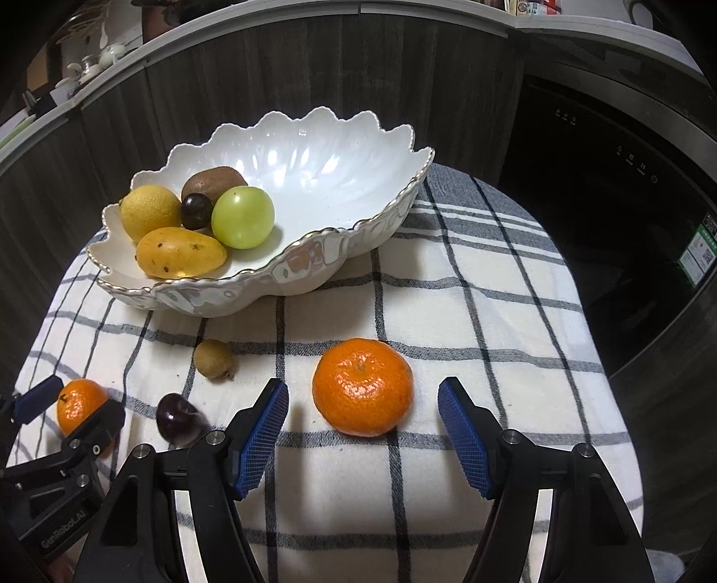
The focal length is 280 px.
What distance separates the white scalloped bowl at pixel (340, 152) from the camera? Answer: 0.260 metres
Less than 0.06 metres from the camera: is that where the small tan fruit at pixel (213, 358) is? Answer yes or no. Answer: no
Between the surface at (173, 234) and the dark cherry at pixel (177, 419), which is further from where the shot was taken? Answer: the surface at (173, 234)
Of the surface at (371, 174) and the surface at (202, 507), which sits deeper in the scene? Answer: the surface at (371, 174)
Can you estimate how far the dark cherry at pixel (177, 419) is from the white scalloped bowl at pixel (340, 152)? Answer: 0.277 metres
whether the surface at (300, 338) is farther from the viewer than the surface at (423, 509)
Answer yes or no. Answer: yes
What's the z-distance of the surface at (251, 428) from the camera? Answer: 0.079 metres
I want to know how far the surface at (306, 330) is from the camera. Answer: 0.166 metres
